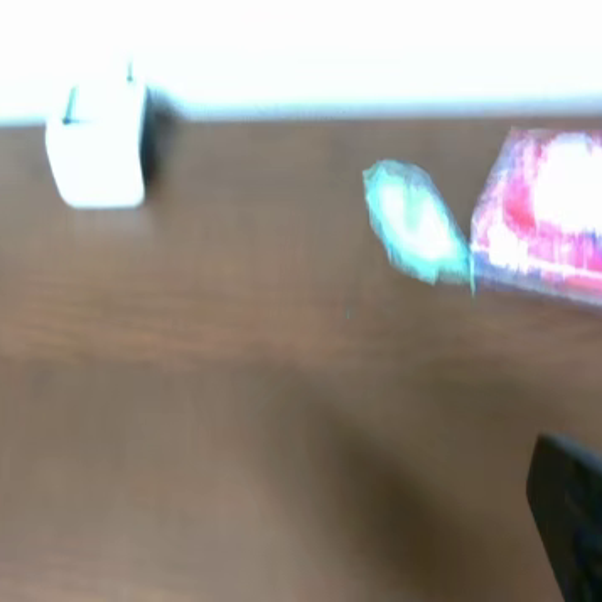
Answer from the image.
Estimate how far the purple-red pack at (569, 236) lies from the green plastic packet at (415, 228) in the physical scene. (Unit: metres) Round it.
About 0.11m, straight-line.
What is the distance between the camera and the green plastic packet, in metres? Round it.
0.43m, roughly.
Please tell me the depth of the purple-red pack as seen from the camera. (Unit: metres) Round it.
I'd say 0.38m.
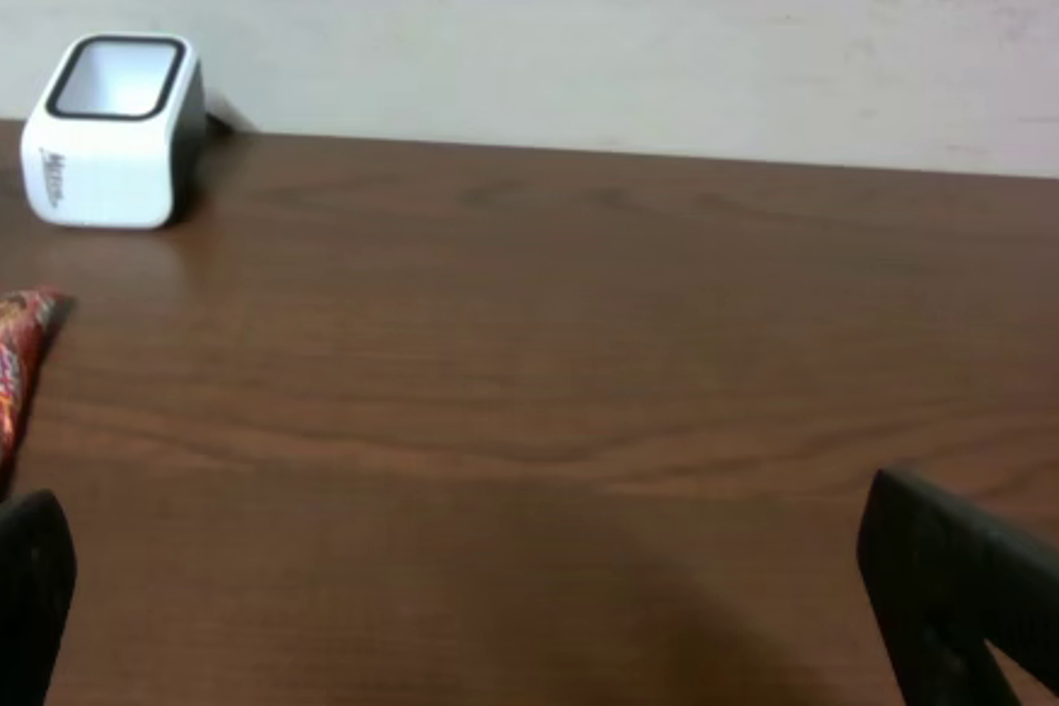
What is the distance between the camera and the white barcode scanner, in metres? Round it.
0.49m, roughly.
